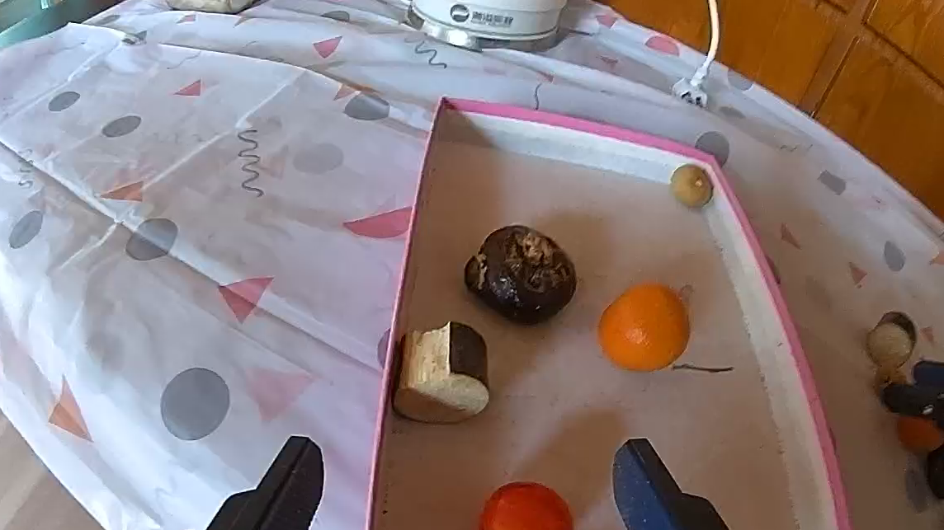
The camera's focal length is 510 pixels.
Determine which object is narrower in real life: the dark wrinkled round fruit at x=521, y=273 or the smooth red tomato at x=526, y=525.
smooth red tomato
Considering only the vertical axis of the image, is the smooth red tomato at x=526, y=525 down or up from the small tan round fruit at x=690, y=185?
down
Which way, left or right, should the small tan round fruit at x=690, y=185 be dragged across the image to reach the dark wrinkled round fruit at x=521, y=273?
left
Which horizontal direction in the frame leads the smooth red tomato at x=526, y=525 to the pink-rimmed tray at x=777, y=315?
right
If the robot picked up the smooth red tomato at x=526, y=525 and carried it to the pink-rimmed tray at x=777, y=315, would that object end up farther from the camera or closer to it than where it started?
farther
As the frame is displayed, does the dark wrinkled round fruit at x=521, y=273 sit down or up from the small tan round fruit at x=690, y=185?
down
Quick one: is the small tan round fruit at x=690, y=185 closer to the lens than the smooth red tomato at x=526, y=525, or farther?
farther
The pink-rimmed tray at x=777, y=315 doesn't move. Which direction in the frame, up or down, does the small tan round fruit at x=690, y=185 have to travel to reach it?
down
